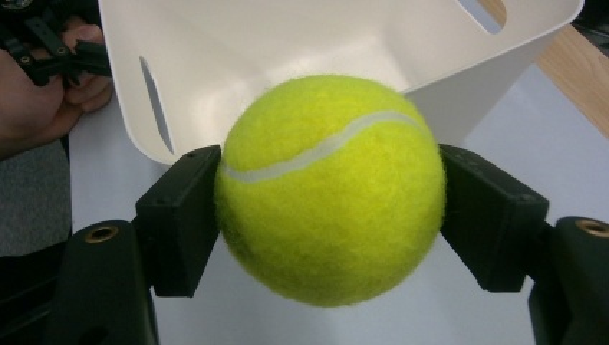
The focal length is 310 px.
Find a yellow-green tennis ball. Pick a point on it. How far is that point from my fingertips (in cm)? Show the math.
Where the fingertips would meet: pixel (328, 190), depth ~ 11.2 cm
Yellow-green tennis ball: pixel (331, 183), depth ~ 7.2 cm
Forward = object depth - fingertip depth = 7.2 - 11.2 = -4.0 cm
Right of the fingertips ~ -0.3 cm
Down from the fingertips ~ -0.4 cm
Total distance = sqrt(forward**2 + right**2 + down**2) = sqrt((-4.0)**2 + (-0.3)**2 + (-0.4)**2) = 4.0 cm
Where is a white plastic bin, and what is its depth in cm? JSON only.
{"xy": [201, 52], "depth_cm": 29.2}
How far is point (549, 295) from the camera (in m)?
0.066
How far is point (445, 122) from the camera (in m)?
0.216
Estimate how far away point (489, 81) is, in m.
0.184
